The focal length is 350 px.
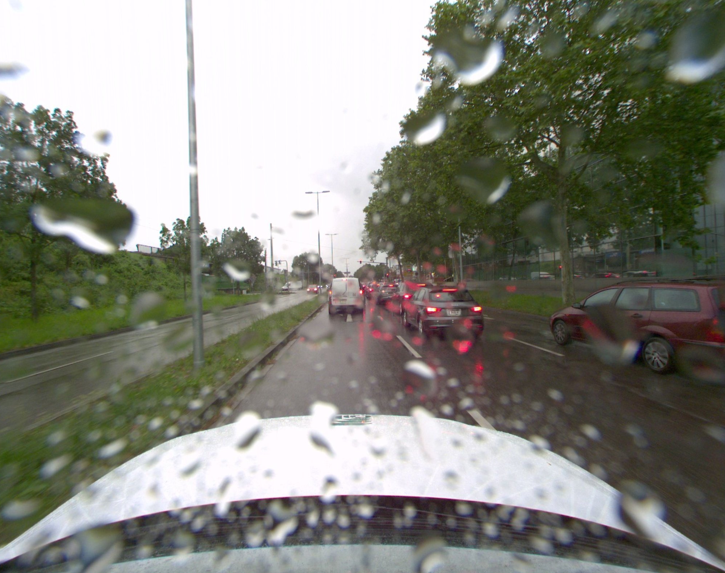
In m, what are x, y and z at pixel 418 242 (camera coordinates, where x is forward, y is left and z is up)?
(41.37, -6.29, 5.07)

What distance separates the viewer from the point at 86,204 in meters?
14.2

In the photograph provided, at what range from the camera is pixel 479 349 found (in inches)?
373

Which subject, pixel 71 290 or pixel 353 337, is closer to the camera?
pixel 353 337

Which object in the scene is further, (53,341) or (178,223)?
(178,223)

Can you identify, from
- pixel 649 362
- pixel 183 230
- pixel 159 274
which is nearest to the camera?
pixel 649 362

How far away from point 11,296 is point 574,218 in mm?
30250

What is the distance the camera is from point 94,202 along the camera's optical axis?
15.2 metres

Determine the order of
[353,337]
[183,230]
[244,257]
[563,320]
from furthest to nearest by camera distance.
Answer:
[244,257]
[183,230]
[353,337]
[563,320]

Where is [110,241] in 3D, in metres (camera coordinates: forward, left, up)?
(15.59, 11.85, 2.09)

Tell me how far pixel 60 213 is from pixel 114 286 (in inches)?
610

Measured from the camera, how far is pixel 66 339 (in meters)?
11.5

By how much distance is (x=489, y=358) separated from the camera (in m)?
9.01

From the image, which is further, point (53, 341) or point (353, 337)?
point (353, 337)

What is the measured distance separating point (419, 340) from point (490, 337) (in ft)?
5.91

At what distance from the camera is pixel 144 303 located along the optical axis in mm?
25732

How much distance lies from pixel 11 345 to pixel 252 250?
3370cm

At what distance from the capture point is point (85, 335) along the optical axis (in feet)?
40.1

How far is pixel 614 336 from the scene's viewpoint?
702 cm

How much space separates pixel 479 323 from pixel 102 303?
78.7 ft

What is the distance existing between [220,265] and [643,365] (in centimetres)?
4389

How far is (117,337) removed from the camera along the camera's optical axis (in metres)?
14.0

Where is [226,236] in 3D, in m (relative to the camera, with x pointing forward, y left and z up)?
(43.19, 17.37, 6.28)
